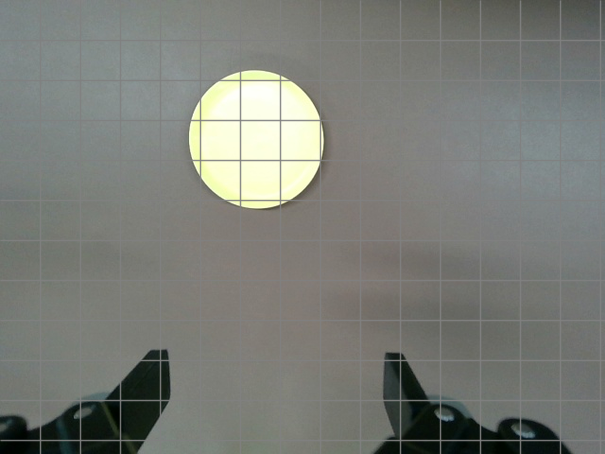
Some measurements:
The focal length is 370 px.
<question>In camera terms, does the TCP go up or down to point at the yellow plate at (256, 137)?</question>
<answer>Up.</answer>
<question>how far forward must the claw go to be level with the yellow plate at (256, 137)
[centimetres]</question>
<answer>Roughly 37.0 cm.</answer>
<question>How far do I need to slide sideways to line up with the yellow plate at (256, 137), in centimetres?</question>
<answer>5.4 cm to the left.</answer>
